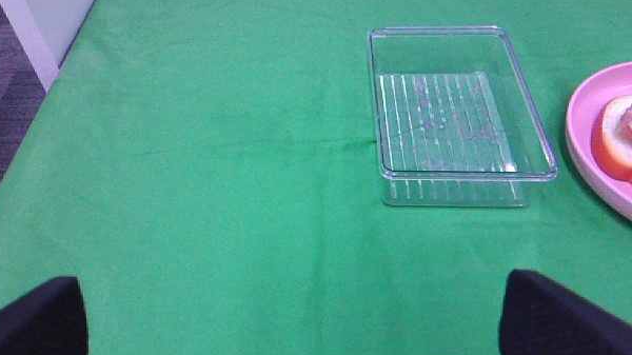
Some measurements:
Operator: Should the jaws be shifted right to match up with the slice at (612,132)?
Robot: Yes.
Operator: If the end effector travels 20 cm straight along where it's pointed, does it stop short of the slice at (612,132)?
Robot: Yes.
